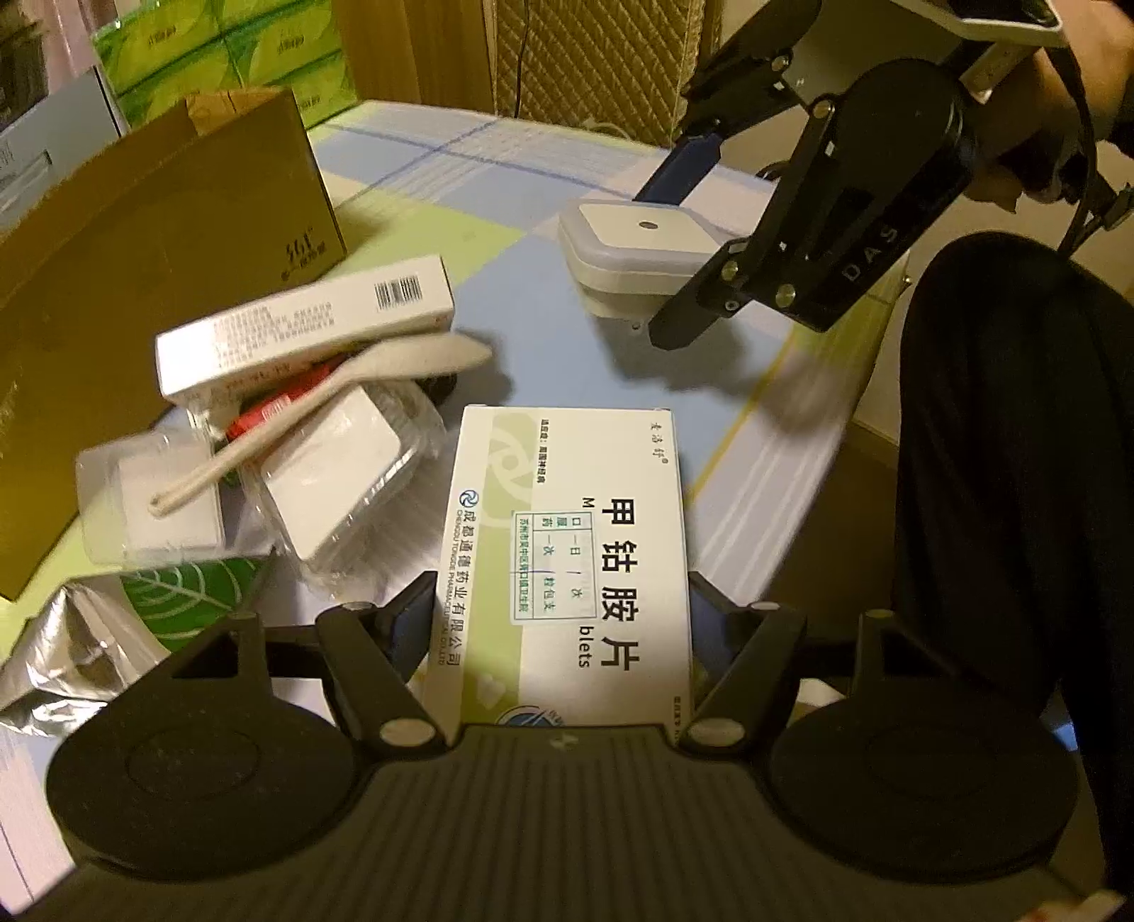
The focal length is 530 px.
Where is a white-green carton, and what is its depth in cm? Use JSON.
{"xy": [560, 619], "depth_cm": 13.0}
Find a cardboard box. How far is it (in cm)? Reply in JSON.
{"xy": [226, 357], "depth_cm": 16.7}
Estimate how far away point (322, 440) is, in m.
0.18
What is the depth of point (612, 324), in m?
0.26
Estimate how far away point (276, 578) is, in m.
0.19
